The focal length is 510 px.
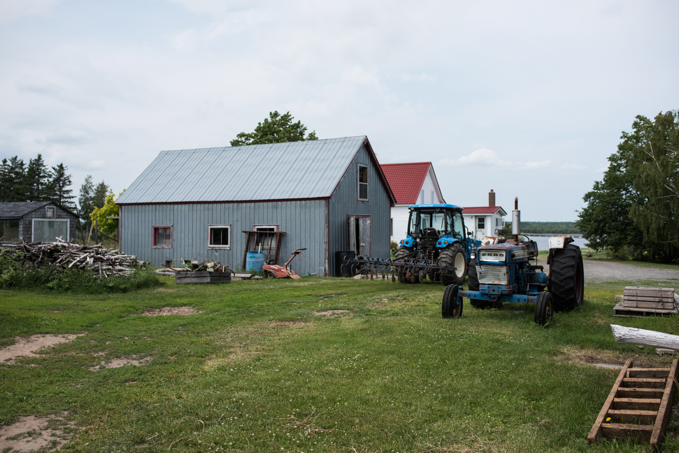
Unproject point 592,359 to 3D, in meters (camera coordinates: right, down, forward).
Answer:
(3.22, 1.69, 6.53)

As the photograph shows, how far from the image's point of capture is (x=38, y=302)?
11.2 m

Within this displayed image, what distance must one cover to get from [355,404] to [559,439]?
182 cm

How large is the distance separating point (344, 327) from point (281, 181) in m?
12.9

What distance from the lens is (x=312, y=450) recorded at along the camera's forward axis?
13.3ft

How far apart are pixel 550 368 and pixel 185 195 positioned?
18.5 meters

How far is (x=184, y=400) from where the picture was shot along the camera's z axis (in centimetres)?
512

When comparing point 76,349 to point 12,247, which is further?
point 12,247

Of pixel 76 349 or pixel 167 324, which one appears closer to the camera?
pixel 76 349

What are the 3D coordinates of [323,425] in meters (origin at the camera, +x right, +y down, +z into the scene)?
(-0.14, 1.75, 4.52)

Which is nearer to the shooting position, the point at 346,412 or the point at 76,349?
the point at 346,412

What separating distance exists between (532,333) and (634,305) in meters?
2.90

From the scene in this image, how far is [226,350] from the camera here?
7.20 meters

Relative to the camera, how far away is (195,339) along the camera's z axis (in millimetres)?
7914

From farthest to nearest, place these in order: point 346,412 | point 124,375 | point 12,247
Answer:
1. point 12,247
2. point 124,375
3. point 346,412

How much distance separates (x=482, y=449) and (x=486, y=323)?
485 cm

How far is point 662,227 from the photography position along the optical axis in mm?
29078

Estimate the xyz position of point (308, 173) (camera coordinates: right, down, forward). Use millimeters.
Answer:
(-1267, -2149, 20875)

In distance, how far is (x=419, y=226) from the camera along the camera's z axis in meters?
15.9

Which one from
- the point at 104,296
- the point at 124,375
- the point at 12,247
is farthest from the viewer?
the point at 12,247

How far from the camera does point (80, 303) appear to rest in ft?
37.4

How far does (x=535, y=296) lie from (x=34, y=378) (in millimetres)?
7386

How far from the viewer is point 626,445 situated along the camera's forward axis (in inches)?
153
